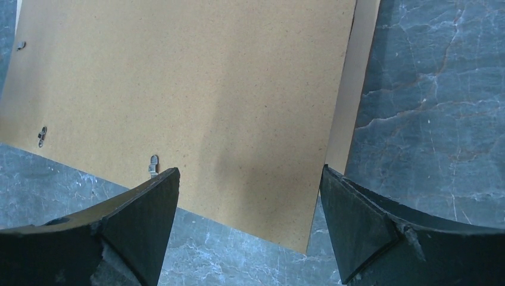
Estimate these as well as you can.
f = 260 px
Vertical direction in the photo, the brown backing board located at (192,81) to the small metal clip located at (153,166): down.
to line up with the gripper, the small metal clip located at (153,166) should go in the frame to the right.
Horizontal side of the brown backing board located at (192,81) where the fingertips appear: right
